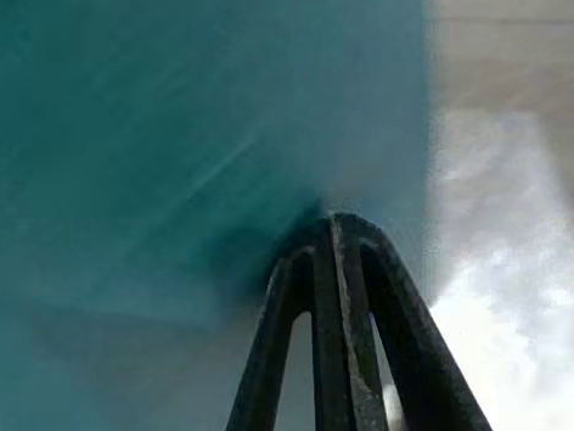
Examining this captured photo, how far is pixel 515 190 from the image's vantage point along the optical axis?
94.0 centimetres

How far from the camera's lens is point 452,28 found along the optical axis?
3.669 ft

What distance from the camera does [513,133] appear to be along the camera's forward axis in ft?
3.247

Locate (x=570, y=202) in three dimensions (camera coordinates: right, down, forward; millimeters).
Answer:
(326, -14, 916)

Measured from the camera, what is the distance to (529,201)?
3.041ft

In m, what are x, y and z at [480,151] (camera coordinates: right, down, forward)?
(0.238, -0.077, 0.984)

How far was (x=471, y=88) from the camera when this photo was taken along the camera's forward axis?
1.048 metres

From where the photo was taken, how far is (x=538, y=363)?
2.657 feet

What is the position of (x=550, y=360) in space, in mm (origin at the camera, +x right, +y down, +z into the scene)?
(271, 151, 809)

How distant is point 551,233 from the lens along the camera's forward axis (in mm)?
897

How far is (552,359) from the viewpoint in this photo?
2.654 feet

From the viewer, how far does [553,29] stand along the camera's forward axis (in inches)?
42.54
